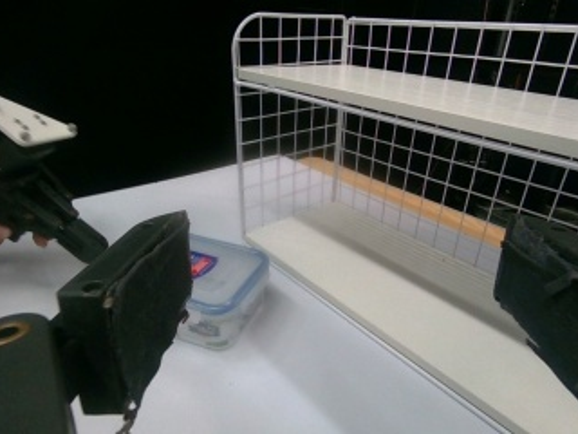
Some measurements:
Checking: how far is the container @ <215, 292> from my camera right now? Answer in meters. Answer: 0.312 m
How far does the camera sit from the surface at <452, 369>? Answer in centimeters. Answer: 29.0 cm
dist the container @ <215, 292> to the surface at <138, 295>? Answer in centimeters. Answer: 24.5 cm
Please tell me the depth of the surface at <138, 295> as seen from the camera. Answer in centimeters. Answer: 7.3 cm
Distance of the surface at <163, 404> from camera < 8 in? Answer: No
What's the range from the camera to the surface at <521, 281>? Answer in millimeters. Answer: 86 mm
